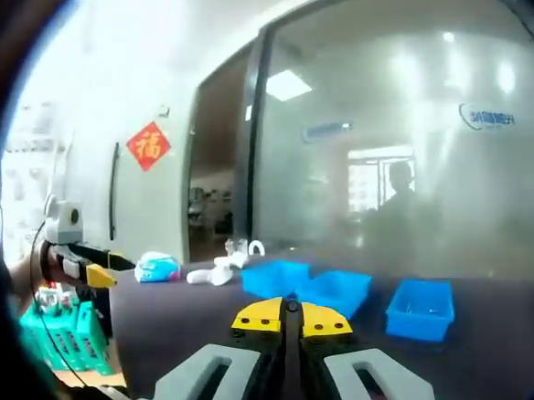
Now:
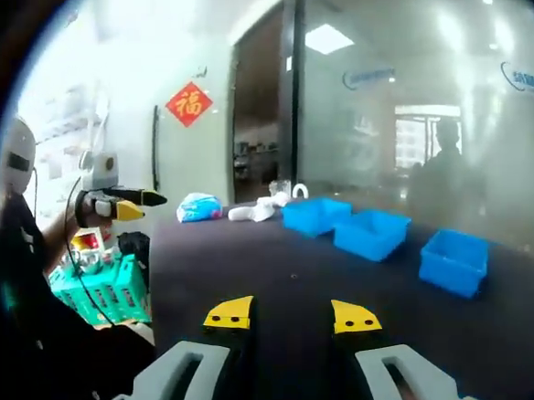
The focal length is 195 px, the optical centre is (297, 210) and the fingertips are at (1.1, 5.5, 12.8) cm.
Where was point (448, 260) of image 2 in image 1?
[414, 315]
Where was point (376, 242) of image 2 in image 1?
[339, 305]
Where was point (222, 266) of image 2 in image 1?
[189, 338]
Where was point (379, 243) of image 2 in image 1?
[342, 306]
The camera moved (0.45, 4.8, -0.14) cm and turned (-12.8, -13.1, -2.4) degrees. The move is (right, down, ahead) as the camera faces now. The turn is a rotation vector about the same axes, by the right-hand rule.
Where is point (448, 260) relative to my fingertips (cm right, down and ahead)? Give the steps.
In image 1: (414, 315)
Lens distortion: too large to triangulate
Estimated depth ≈ 21.5 cm
Right of the camera ≈ 22.2 cm
Down from the camera ≈ 7.4 cm
Offset = (right, down, depth) − fingertips = (22.2, 7.4, 21.5) − (1.1, 5.5, 12.8) = (21.1, 1.9, 8.7) cm
Between the fingers? no
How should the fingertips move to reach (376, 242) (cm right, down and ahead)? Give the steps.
In image 1: (339, 305)
Lens distortion: too large to triangulate
Estimated depth ≈ 31.6 cm
Right of the camera ≈ 13.7 cm
Down from the camera ≈ 5.6 cm
Offset = (right, down, depth) − fingertips = (13.7, 5.6, 31.6) − (1.1, 5.5, 12.8) = (12.6, 0.1, 18.8) cm
Between the fingers? no
